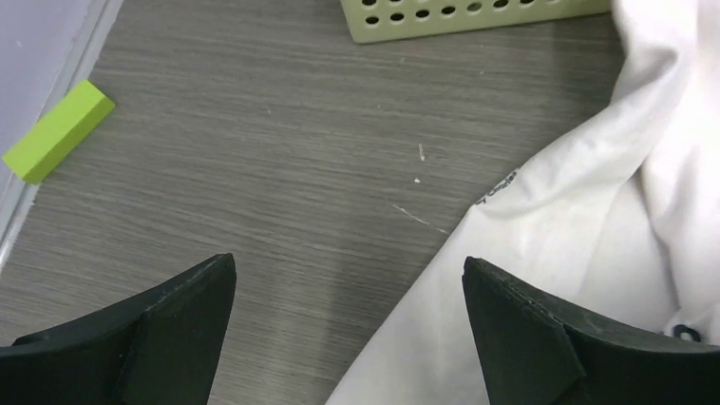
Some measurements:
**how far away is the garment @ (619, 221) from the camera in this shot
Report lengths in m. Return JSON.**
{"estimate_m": 0.207}

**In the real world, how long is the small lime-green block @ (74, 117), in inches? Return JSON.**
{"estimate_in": 2.9}

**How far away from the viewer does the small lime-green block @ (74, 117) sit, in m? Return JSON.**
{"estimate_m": 0.265}

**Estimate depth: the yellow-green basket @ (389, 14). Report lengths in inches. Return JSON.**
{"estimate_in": 9.3}

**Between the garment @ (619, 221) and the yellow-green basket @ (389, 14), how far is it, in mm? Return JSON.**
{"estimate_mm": 168}

